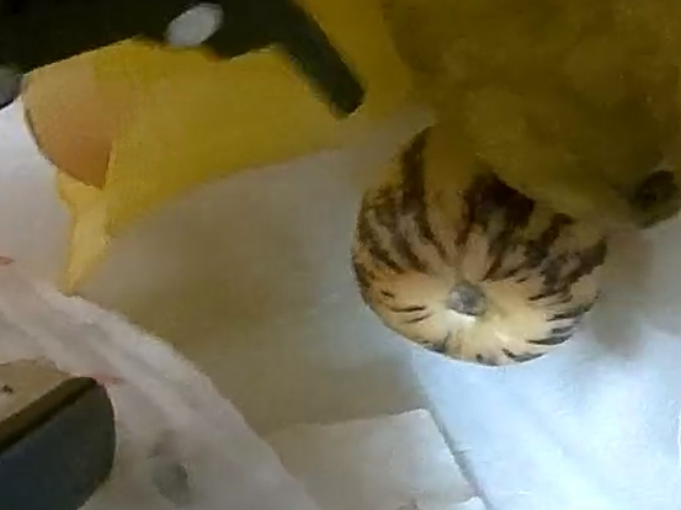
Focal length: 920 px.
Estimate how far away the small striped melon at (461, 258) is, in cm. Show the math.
Real size ≈ 4.9 cm
Opposite edges: (361, 200), (576, 325)
Size in pixels = √((576 − 361)² + (325 − 200)²) = 249 px
Depth = focal length × real size ÷ size in pixels = 920 × 4.9 ÷ 249 = 18.1 cm
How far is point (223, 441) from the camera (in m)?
0.163
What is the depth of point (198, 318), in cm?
21.8
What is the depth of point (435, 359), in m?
0.227
